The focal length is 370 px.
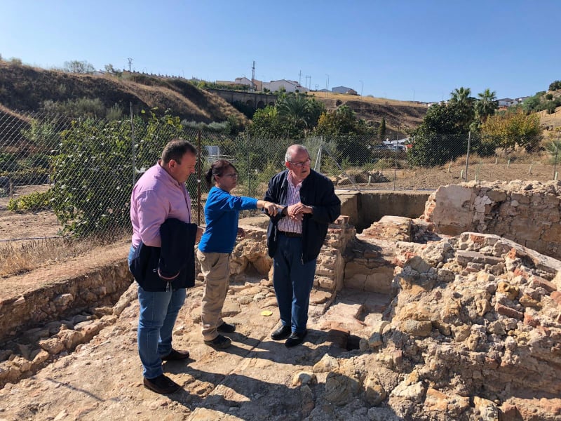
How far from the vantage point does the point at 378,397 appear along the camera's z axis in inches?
94.2

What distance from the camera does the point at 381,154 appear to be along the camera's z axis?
693 inches

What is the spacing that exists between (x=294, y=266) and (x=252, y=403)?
3.79 ft

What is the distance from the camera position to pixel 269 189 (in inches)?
135

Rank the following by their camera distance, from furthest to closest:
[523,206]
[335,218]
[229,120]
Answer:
[229,120] → [523,206] → [335,218]

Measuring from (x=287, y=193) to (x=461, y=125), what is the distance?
65.3 ft

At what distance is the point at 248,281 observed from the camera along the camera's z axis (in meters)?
4.93

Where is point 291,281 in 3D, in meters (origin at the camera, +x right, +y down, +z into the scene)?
(0.10, 0.66, 3.45)

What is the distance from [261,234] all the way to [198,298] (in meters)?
1.20

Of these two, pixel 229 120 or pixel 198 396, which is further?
pixel 229 120

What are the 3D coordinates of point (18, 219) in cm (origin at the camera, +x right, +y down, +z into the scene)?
(-619, 22, 881)

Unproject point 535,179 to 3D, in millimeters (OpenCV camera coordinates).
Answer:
(8611, -1054, 12586)

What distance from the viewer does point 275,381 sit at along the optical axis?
2762mm

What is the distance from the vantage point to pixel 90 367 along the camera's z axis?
123 inches

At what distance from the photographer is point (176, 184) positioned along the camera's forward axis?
2627 mm

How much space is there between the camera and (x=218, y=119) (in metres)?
40.4

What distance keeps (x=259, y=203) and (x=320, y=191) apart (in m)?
0.55

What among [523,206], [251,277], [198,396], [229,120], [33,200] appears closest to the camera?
[198,396]

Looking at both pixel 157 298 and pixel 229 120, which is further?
pixel 229 120

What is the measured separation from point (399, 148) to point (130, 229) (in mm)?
19810

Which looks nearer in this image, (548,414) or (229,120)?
(548,414)

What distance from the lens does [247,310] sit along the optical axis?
4.12 metres

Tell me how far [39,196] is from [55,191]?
37 cm
